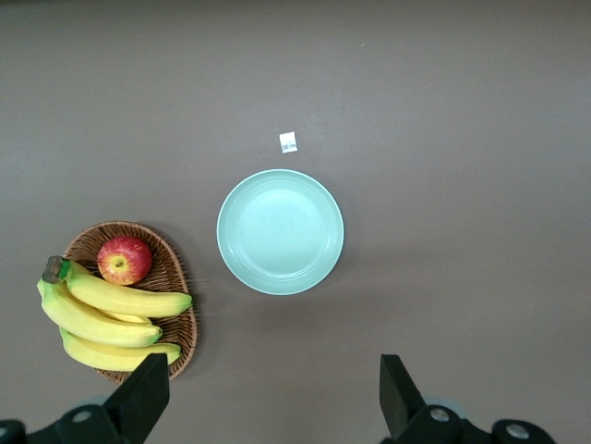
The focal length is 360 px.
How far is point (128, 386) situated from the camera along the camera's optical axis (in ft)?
0.394

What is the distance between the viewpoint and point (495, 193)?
561 mm

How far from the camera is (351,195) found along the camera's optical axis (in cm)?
57.1

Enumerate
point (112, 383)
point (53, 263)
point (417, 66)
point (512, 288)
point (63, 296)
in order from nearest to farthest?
point (53, 263), point (63, 296), point (417, 66), point (512, 288), point (112, 383)

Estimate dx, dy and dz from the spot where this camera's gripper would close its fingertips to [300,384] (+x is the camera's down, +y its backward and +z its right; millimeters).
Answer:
(209, -449, 14)

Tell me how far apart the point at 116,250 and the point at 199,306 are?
0.162 m

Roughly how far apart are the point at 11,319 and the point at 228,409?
413mm

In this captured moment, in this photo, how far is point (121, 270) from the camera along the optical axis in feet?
1.735

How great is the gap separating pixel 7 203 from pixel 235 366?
0.473 meters

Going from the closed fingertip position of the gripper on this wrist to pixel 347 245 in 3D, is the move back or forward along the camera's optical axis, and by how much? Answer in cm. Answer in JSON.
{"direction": "forward", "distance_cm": 41.6}

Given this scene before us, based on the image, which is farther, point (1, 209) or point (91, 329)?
point (1, 209)

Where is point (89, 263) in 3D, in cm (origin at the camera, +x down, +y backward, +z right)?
(6.0, -58.0, -34.1)

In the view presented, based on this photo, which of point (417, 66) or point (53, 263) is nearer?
point (53, 263)

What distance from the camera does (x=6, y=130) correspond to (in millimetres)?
584

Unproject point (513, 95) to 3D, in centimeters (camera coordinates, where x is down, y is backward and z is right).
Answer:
(-19.9, -54.2, 32.9)

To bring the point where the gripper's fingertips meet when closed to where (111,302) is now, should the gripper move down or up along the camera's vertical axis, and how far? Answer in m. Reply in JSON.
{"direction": "down", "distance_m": 0.052}

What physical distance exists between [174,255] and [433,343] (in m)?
0.447

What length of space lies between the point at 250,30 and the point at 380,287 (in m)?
0.453

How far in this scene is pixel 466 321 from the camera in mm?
587

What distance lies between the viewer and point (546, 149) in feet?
1.801

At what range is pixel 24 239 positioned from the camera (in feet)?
1.988

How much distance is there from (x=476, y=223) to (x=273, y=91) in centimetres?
38.3

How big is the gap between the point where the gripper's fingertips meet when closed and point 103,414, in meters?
0.076

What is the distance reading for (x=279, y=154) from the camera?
56.8 cm

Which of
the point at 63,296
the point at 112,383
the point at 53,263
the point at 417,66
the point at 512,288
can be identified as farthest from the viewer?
the point at 112,383

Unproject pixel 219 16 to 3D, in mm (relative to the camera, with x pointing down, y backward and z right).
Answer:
(-323, -547, -122)
